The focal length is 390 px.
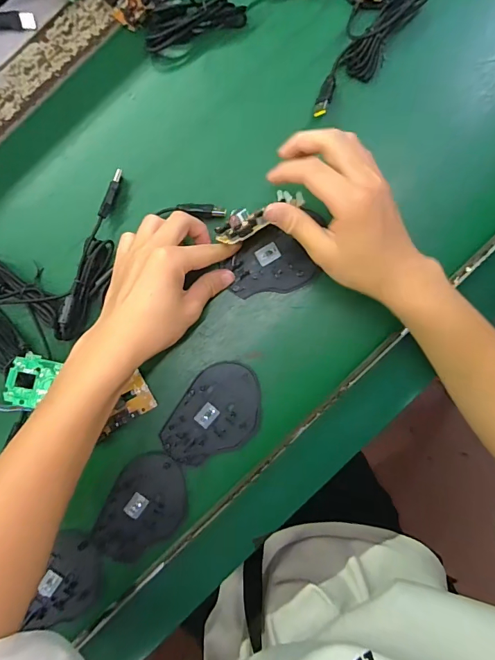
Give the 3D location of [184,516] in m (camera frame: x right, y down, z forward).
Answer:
(-0.062, 0.185, 0.391)

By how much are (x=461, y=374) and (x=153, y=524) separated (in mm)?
316

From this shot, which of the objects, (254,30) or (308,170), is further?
(254,30)

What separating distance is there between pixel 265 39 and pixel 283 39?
0.018m

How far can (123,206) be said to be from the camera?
389mm

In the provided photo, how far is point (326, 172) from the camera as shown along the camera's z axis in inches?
11.25

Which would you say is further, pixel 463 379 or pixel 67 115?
pixel 67 115

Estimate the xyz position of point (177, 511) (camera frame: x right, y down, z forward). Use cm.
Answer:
(-6.9, 18.0, 38.8)

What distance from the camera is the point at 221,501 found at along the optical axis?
39.2 centimetres

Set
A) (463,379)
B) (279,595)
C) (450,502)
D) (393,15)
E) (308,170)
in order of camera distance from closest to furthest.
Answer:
(308,170) < (463,379) < (393,15) < (279,595) < (450,502)

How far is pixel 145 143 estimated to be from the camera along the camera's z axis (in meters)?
0.389

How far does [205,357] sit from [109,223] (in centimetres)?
16.1

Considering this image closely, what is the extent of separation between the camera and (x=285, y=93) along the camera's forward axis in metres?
0.387

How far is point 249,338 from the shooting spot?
386 mm

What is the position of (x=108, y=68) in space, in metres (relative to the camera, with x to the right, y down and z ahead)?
(-0.136, -0.255, 0.385)

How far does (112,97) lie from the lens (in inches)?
15.11

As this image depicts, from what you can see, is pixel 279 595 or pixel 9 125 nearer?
pixel 9 125

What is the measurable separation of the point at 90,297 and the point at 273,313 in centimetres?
17.7

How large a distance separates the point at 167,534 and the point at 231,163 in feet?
1.233

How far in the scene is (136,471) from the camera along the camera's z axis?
0.383 m

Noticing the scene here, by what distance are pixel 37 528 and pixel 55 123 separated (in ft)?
1.187

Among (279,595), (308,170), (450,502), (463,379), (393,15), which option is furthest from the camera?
(450,502)

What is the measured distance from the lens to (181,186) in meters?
0.399
